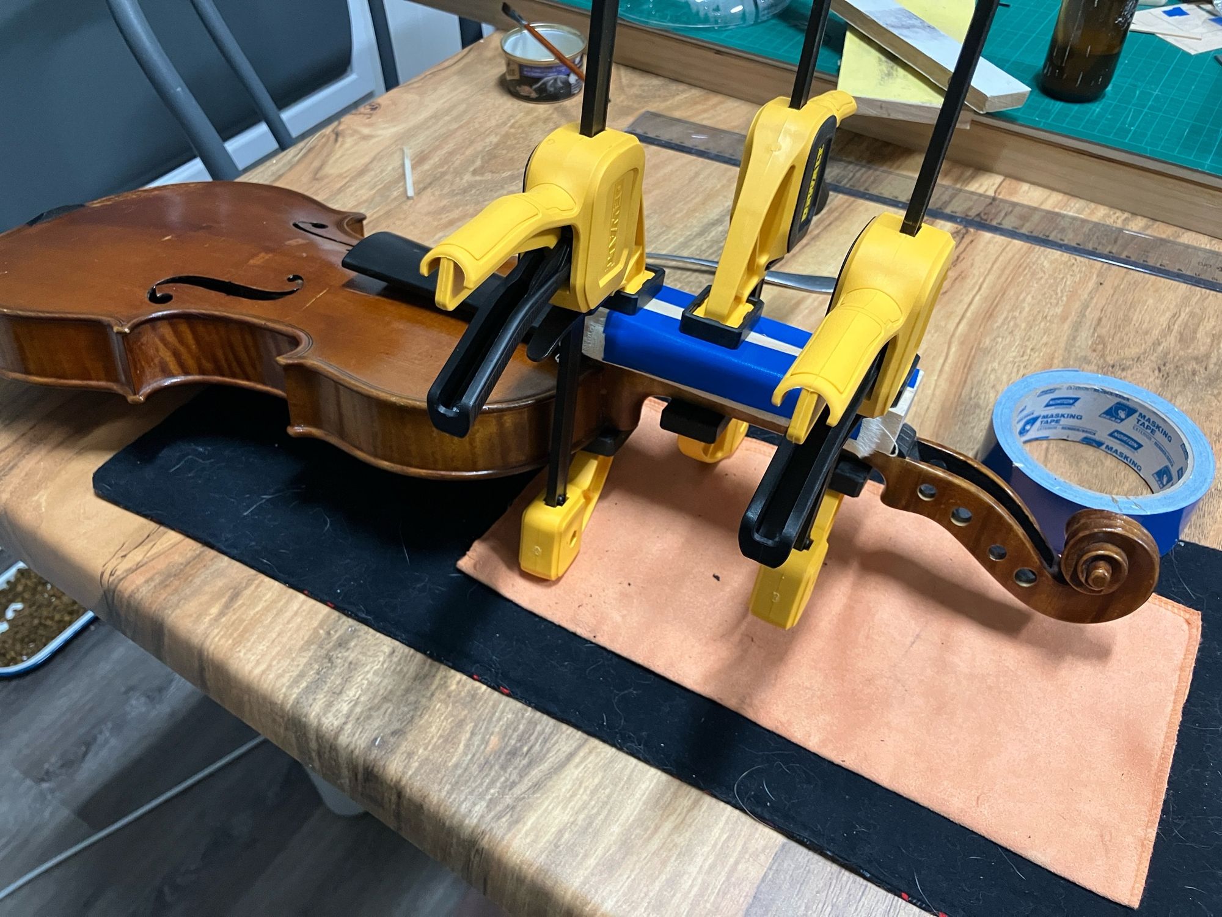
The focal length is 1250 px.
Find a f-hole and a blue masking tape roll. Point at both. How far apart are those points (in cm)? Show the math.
F-hole: at (222, 287), depth ≈ 61.0 cm
Blue masking tape roll: at (1103, 430), depth ≈ 61.2 cm
Offset in the image plane ≈ 43.8 cm
Depth offset = 61.2 − 61.0 = 0.2 cm
Straight-line distance = √(offset in the image plane² + depth offset²) = √(43.8² + 0.2²) = 43.8 cm
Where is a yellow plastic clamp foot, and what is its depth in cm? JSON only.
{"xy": [794, 573], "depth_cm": 52.3}
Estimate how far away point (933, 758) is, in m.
0.502
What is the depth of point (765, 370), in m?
0.489
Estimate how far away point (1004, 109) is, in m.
0.800
